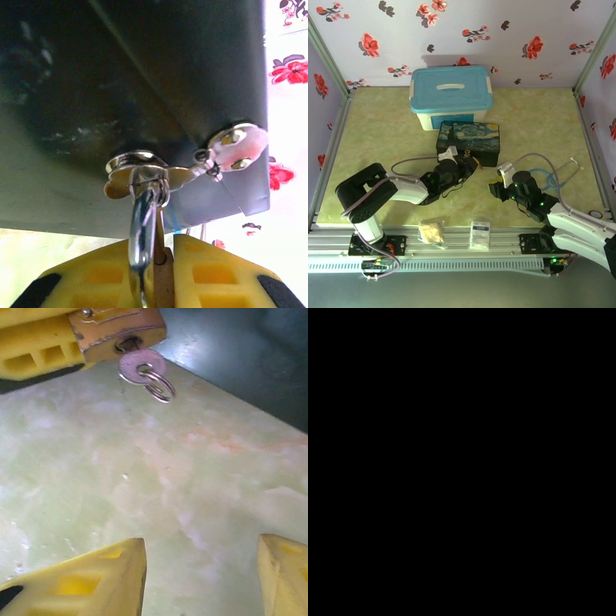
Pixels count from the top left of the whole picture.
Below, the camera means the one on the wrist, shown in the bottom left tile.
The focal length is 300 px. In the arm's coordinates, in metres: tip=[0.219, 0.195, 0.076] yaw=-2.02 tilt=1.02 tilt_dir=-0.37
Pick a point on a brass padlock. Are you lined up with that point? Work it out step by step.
Brass padlock: at (117, 325)
Spot straight below the gripper: (219, 578)
Error right in the image ≈ -0.021 m
Error up in the image ≈ 0.062 m
Image right, in the arm's axes = (cos(yaw), sin(yaw)) = (cos(-2.02), sin(-2.02)) = (-0.434, -0.901)
Image up, in the arm's axes = (-sin(yaw), cos(yaw)) = (0.901, -0.434)
Move = error right × image right + error up × image up = -0.021 × (-0.434, -0.901) + 0.062 × (0.901, -0.434) = (0.065, -0.008) m
New position = tip + move = (0.219, 0.195) + (0.065, -0.008) = (0.284, 0.187) m
Length of the move = √(0.065² + (-0.008)²) = 0.065 m
Lined up (within 0.02 m)? 0.065 ≥ 0.02, so no
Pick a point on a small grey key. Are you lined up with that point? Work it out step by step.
Small grey key: at (135, 365)
Spot straight below the gripper: (219, 578)
Error right in the image ≈ -0.017 m
Error up in the image ≈ 0.053 m
Image right, in the arm's axes = (cos(yaw), sin(yaw)) = (cos(-2.02), sin(-2.02)) = (-0.434, -0.901)
Image up, in the arm's axes = (-sin(yaw), cos(yaw)) = (0.901, -0.434)
Move = error right × image right + error up × image up = -0.017 × (-0.434, -0.901) + 0.053 × (0.901, -0.434) = (0.055, -0.008) m
New position = tip + move = (0.219, 0.195) + (0.055, -0.008) = (0.274, 0.187) m
Length of the move = √(0.055² + (-0.008)²) = 0.056 m
Lined up (within 0.02 m)? 0.056 ≥ 0.02, so no
